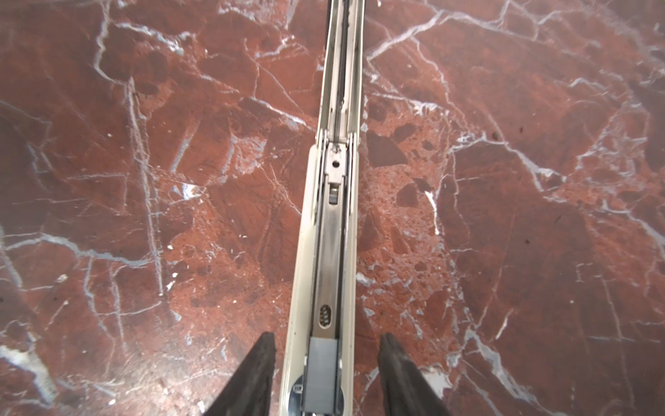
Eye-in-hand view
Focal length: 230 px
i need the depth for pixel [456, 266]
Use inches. 5.6
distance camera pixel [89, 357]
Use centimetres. 12.2
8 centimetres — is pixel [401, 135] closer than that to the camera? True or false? false
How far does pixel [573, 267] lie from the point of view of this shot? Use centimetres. 14.7
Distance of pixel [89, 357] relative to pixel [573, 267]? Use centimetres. 28.3
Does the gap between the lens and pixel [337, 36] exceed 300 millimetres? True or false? false
